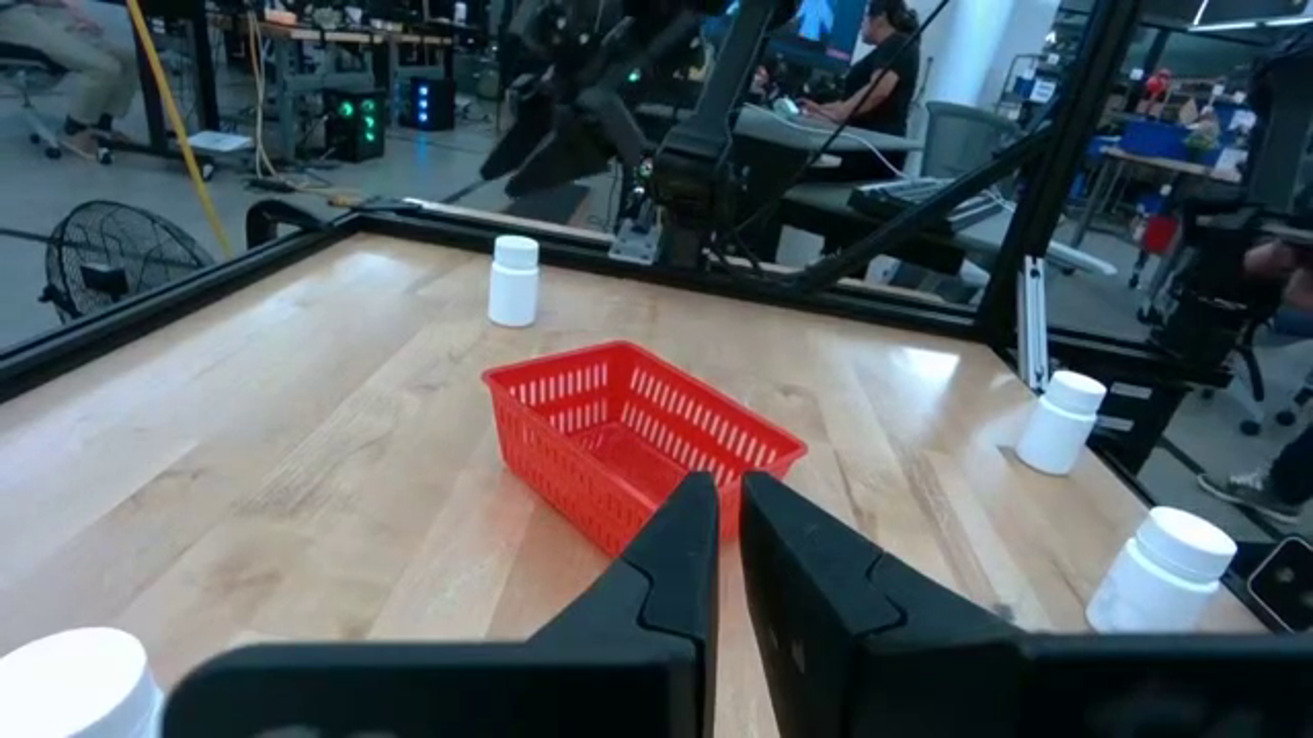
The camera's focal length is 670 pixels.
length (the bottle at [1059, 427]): 0.08 m.
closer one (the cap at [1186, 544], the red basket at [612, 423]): The cap.
